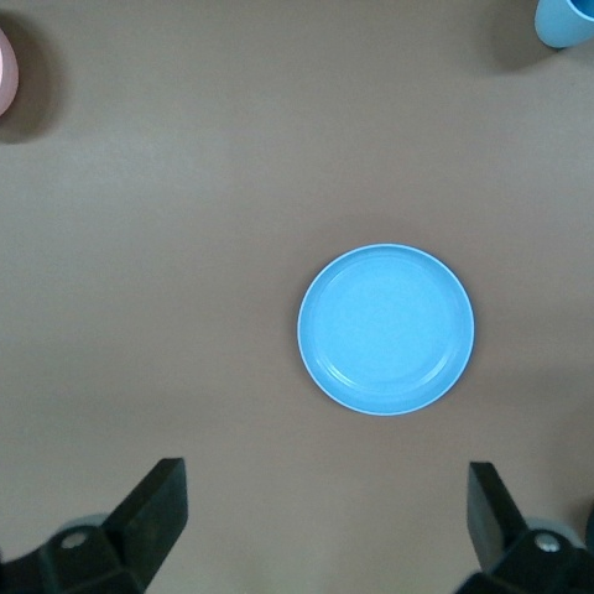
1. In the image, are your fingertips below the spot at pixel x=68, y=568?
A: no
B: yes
A
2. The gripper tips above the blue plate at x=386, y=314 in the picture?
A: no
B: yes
A
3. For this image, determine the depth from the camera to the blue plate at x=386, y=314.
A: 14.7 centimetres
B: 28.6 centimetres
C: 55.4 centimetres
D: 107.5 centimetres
C
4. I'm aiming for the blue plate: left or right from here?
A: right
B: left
A
